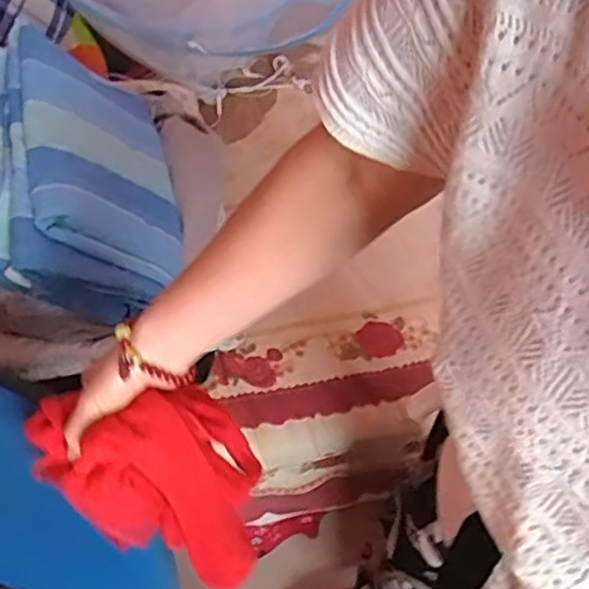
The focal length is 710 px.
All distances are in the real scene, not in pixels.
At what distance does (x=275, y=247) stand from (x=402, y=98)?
0.173 meters

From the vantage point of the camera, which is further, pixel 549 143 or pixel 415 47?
pixel 415 47

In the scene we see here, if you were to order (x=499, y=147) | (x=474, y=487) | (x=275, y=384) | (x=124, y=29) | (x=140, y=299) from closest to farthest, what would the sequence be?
(x=499, y=147) → (x=474, y=487) → (x=140, y=299) → (x=275, y=384) → (x=124, y=29)

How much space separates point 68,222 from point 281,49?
744 mm

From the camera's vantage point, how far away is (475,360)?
31.5 cm

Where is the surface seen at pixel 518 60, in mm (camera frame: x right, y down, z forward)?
(80, -84, 252)

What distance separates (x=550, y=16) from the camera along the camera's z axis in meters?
0.234

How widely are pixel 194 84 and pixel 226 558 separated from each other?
3.065 ft

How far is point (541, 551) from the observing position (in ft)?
1.033

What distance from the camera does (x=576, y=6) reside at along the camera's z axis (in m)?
0.226

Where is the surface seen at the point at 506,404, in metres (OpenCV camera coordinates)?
(0.090, 0.047, 0.302)

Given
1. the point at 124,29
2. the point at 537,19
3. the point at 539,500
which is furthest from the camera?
the point at 124,29

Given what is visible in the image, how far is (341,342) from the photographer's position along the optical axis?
3.355ft

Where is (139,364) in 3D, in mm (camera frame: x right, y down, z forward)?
(-117, 53, 530)

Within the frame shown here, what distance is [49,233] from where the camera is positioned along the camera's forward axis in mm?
796

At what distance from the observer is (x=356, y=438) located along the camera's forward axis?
97.1cm

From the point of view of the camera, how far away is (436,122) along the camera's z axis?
0.323 meters

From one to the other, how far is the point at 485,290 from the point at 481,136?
0.069m

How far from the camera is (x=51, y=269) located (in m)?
0.797

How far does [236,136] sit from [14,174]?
530 mm

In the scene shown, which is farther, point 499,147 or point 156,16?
point 156,16

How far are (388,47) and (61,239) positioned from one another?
583mm

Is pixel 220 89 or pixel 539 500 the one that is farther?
pixel 220 89
